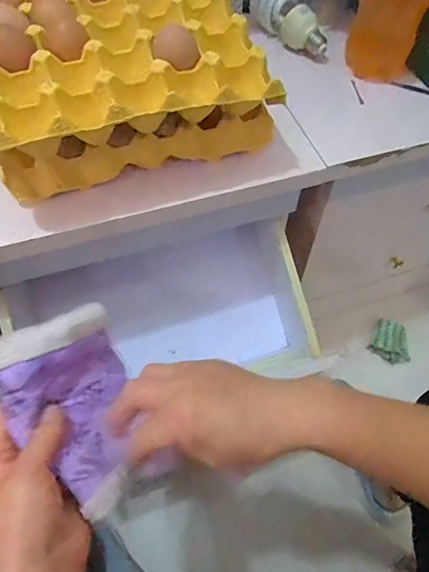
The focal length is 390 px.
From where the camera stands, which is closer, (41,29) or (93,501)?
(93,501)

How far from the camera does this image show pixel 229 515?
0.673 m

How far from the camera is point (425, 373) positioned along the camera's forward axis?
79.8cm

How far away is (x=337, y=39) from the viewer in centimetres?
56.8

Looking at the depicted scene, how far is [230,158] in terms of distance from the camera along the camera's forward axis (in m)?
0.456

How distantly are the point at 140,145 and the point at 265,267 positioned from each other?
24.8 centimetres

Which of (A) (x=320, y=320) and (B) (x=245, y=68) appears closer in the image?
(B) (x=245, y=68)

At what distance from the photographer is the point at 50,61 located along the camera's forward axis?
1.221ft

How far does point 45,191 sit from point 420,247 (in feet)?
2.325

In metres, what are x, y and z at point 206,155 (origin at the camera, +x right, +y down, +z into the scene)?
(-0.009, -0.149, 0.448)

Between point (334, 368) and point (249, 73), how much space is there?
62.8cm

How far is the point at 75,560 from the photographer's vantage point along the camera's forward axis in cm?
24.8

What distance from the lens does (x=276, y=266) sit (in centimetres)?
57.0

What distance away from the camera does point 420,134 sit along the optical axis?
1.958 ft

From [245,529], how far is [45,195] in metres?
0.608

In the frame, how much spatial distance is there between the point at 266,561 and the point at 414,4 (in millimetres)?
817

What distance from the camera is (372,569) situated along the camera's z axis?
24.48 inches

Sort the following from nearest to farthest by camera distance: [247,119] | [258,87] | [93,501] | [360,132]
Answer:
[93,501]
[258,87]
[247,119]
[360,132]

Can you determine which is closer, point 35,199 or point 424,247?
point 35,199

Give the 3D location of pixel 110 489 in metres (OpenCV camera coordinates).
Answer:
(-0.072, 0.143, 0.277)

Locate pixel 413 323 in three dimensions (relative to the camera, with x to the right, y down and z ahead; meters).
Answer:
(0.434, 0.082, 0.837)

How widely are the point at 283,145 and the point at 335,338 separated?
50.8 cm

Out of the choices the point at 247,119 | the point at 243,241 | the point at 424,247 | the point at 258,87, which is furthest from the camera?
the point at 424,247
